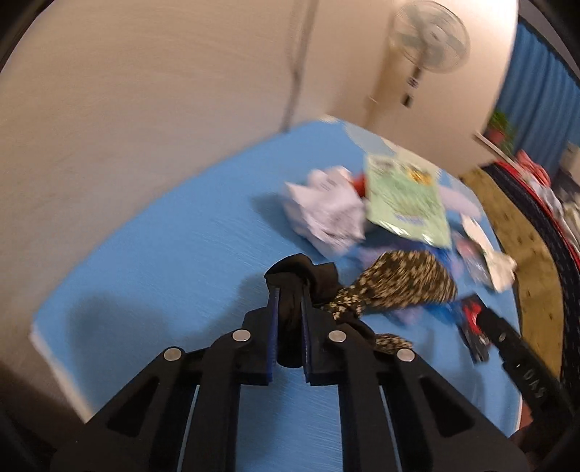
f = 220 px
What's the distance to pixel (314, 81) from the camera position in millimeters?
363 millimetres

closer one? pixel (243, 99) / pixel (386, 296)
pixel (386, 296)

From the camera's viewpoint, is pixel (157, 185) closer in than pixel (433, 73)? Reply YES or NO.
YES

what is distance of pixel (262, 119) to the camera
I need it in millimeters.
295 millimetres

